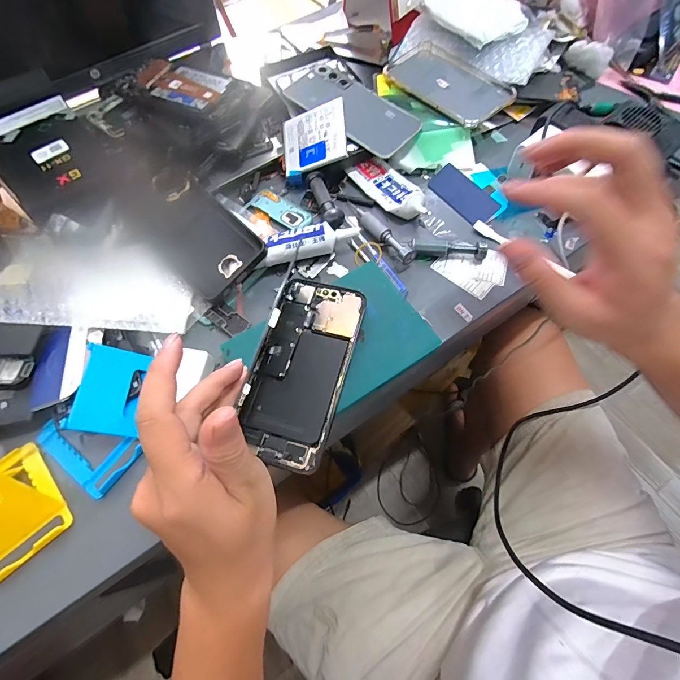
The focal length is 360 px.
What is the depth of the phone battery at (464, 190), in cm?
39.3
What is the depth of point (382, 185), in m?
0.39
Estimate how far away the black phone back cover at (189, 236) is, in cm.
36.6
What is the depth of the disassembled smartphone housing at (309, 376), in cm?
30.4
